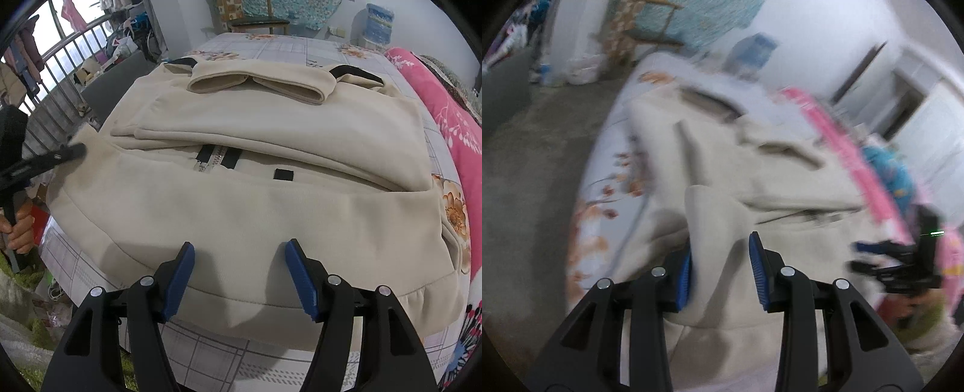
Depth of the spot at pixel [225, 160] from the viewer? 16.8 cm
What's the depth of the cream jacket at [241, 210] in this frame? 13.5 cm
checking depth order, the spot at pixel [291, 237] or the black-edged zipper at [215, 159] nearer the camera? The spot at pixel [291, 237]
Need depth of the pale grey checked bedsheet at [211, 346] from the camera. 10.2 cm
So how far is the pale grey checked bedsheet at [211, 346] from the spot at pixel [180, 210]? 10.8 cm
